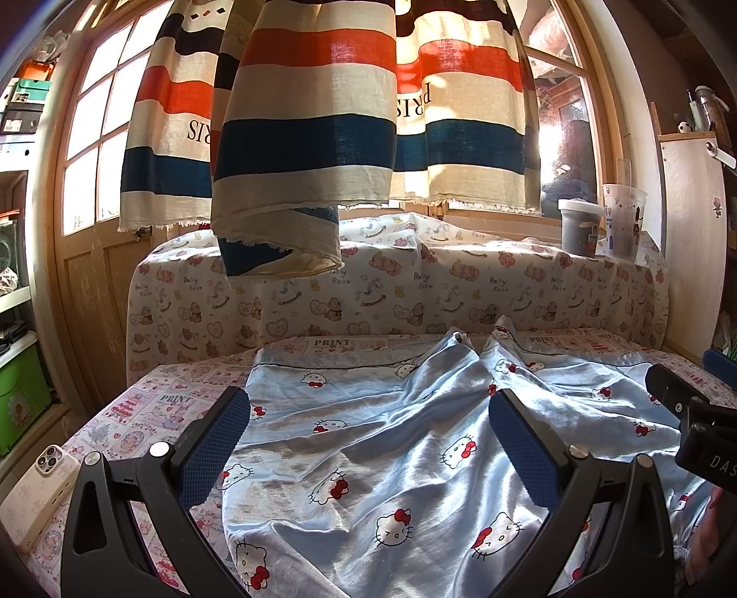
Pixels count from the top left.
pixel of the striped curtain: [313, 138]
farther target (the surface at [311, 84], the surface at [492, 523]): surface at [311, 84]
